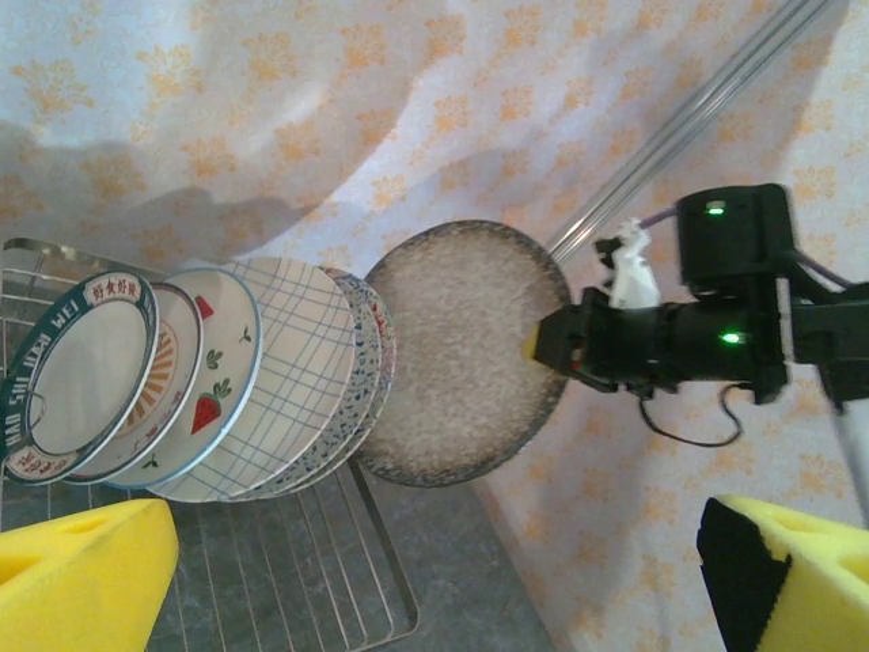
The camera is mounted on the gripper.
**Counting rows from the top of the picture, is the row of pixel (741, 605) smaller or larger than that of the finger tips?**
larger

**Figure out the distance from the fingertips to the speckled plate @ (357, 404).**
approximately 0.380 metres

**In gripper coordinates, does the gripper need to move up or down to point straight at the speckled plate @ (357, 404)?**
down

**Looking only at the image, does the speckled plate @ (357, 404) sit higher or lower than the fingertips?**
higher

